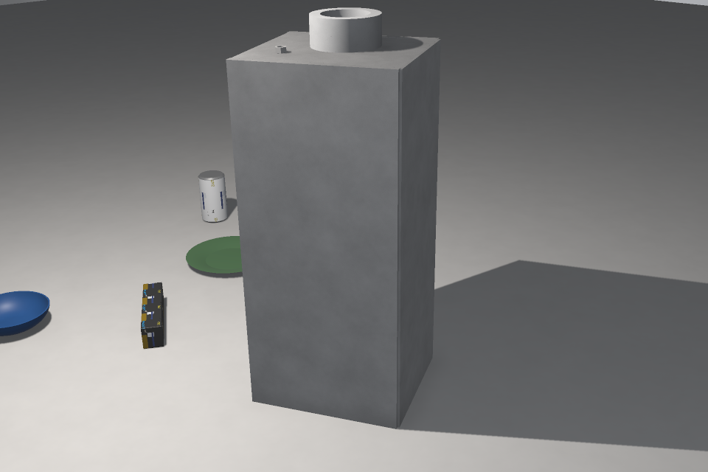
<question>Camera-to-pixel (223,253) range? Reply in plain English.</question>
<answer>Relative to the camera, pixel (223,253) sits at a depth of 2.0 m.</answer>
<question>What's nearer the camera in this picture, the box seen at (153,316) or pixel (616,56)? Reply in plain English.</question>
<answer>Comparing how far the box seen at (153,316) and pixel (616,56) are from the camera, the nearer is the box seen at (153,316).</answer>
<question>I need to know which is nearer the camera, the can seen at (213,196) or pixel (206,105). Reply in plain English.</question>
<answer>From the camera's viewpoint, the closer of the can seen at (213,196) and pixel (206,105) is the can seen at (213,196).</answer>
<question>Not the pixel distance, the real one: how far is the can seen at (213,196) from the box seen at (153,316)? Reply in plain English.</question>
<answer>The Euclidean distance from the can seen at (213,196) to the box seen at (153,316) measures 0.6 m.</answer>
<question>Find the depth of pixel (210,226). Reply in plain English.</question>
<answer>Seen from the camera, pixel (210,226) lies at a depth of 2.1 m.</answer>
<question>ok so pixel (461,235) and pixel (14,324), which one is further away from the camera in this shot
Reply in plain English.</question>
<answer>For pixel (461,235) versus pixel (14,324), the deeper object is pixel (461,235).</answer>
